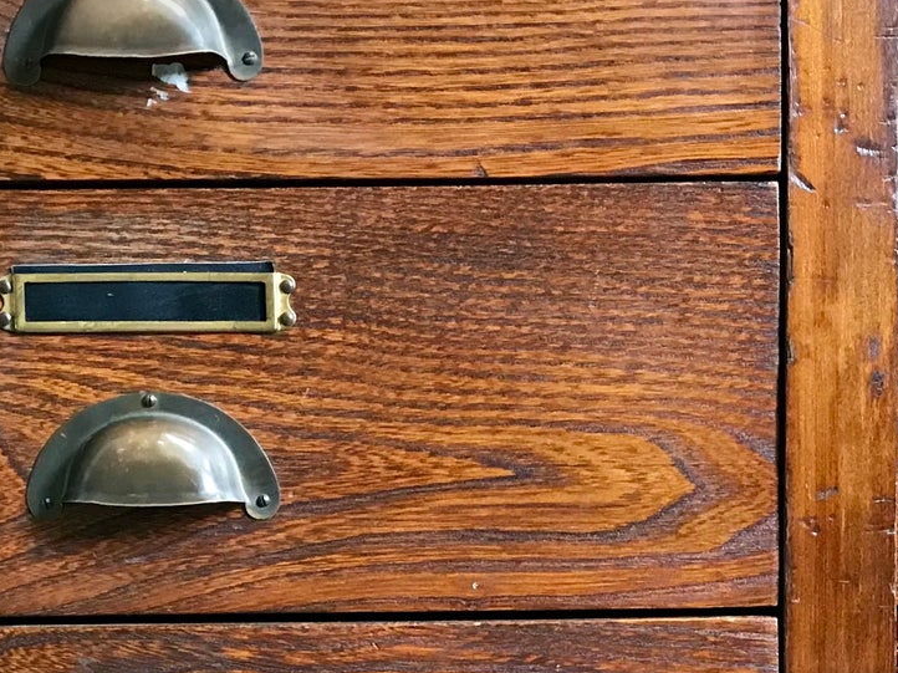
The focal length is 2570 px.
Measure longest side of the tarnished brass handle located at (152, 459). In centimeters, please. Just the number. 8.1
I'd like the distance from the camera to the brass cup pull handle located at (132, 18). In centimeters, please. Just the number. 86.4
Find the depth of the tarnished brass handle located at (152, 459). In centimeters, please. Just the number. 87.7
